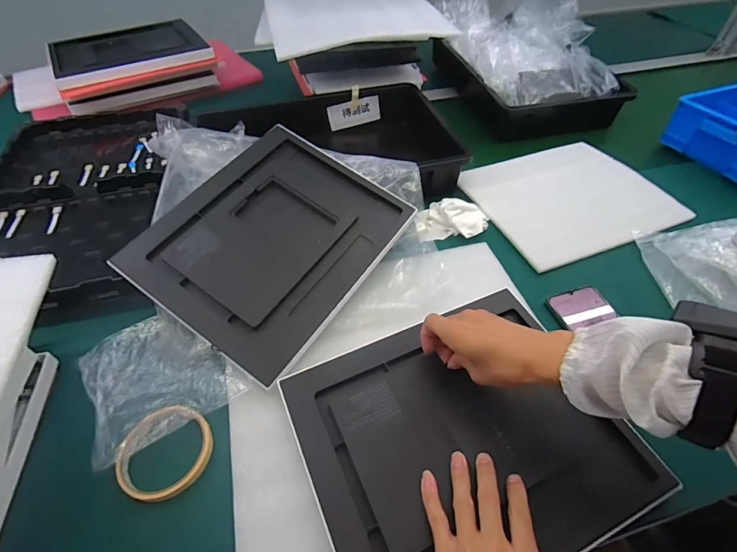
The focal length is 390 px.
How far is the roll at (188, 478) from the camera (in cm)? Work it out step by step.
Opposite edges: (117, 453), (212, 453)
Real size ≈ 9.5 cm
Size in the image = 212 - 117 = 95 px
Depth = focal length · real size / size in the image = 390 · 9.5 / 95 = 39.0 cm
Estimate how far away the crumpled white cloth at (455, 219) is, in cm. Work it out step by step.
Opposite edges: (414, 221), (487, 216)
Real size ≈ 11.2 cm
Size in the image = √((487 - 414)² + (221 - 216)²) = 73 px
Depth = focal length · real size / size in the image = 390 · 11.2 / 73 = 59.8 cm
